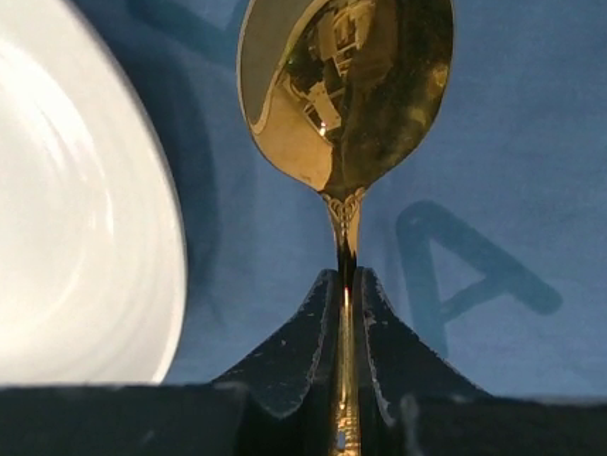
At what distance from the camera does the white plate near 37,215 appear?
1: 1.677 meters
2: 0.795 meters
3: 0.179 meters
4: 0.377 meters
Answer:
3
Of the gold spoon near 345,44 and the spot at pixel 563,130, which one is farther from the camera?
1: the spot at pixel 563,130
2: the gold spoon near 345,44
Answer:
1
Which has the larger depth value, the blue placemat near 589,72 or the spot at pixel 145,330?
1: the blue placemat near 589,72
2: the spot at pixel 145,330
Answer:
2
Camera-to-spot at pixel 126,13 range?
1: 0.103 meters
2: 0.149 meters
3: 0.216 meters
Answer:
2
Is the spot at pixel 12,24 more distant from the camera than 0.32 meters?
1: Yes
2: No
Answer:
2
